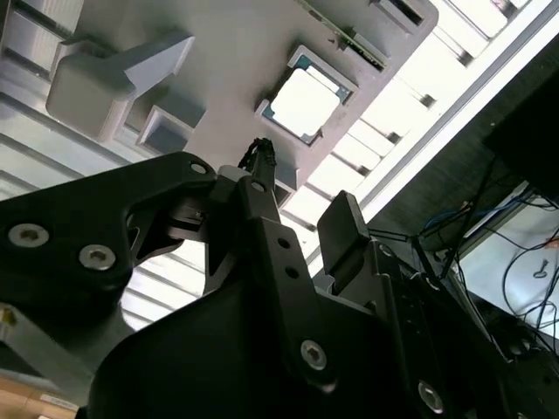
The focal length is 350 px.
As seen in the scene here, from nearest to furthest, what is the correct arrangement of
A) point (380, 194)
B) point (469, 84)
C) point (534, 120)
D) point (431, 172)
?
point (469, 84) < point (380, 194) < point (534, 120) < point (431, 172)

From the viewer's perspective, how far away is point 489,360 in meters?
0.09

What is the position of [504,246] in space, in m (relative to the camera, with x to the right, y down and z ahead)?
(0.816, 0.144, 1.237)

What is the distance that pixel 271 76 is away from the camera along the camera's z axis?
271mm

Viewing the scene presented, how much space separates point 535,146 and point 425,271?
1.630 feet

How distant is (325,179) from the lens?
32.8cm

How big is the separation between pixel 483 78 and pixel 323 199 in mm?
167

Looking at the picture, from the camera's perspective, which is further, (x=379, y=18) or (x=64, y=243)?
(x=379, y=18)

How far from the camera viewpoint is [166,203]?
10.2 centimetres

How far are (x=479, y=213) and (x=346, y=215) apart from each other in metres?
1.13

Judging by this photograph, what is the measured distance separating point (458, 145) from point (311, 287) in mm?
1298

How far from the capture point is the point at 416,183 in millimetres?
1289

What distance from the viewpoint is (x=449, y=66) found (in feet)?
0.89

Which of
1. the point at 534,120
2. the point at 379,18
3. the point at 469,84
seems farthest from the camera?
the point at 534,120

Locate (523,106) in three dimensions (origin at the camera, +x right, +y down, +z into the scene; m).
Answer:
(0.795, -0.327, 1.109)

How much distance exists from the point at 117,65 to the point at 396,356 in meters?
0.16

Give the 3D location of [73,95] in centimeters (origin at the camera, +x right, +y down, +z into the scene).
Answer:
(-8.5, -4.6, 14.3)

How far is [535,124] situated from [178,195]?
1289 millimetres

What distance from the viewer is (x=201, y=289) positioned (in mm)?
411

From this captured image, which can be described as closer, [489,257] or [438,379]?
[438,379]

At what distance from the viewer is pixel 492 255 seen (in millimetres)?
1261

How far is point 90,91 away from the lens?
142 mm

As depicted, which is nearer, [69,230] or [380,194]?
[69,230]
